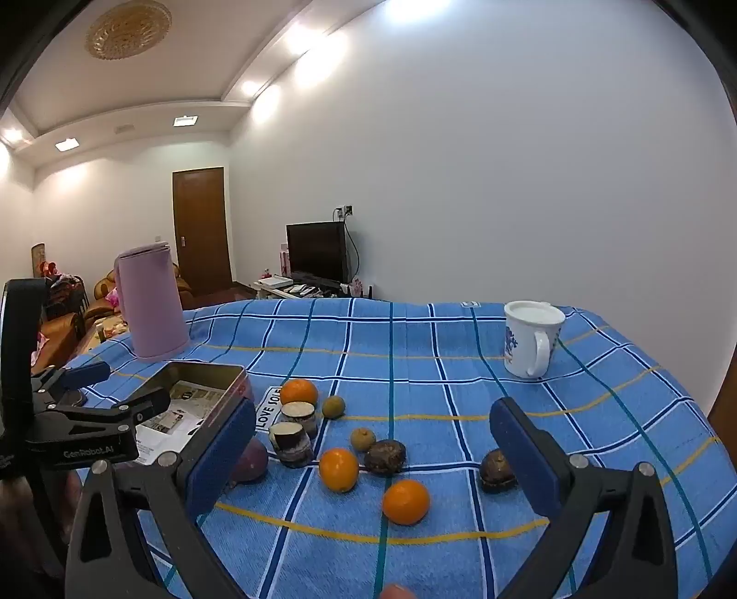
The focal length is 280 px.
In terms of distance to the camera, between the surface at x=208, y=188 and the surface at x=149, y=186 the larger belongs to the surface at x=208, y=188.
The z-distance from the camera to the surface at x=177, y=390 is 1.2 ft.
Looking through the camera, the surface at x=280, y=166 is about 8.4 ft away.
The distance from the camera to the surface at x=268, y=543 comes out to 0.5 ft.
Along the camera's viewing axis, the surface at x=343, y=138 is 6.0 ft out.
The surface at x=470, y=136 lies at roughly 3.9 ft from the camera.
